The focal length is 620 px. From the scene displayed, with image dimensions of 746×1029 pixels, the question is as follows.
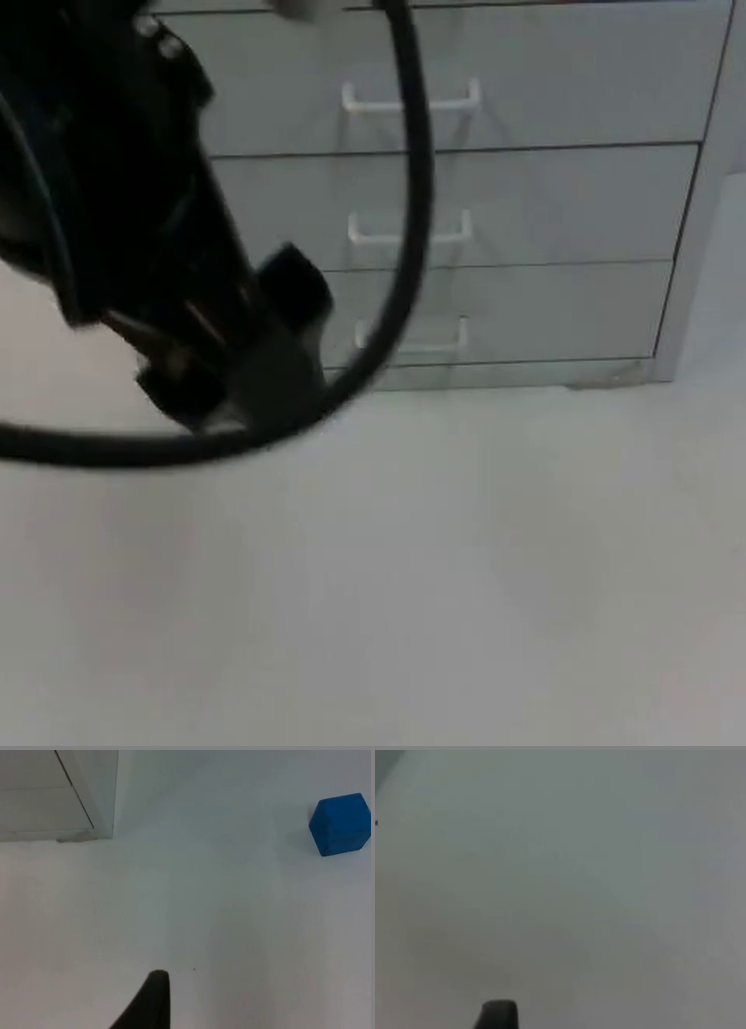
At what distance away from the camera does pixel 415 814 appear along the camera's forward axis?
353 mm

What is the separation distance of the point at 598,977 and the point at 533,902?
0.053m

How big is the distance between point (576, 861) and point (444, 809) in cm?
8.2

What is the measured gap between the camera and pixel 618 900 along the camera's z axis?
13.23 inches

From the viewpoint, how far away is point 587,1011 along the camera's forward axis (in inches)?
13.11

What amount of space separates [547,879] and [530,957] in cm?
4.3

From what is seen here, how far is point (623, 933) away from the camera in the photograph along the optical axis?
334 mm

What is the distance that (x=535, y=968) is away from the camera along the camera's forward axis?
1.109 feet

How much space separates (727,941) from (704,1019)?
0.134 ft

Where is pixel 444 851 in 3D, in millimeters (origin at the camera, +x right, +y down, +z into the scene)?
(-66, -22, 349)

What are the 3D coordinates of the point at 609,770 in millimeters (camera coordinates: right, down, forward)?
(27, -65, 343)

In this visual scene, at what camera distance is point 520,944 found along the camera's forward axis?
340mm

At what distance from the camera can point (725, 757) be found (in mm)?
337

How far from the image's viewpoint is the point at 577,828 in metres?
0.342

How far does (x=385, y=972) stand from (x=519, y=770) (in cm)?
13.7

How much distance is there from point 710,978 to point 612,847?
84 mm

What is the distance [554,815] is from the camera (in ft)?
1.128

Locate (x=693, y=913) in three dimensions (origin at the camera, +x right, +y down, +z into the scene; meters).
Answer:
(0.069, 0.012, 0.331)
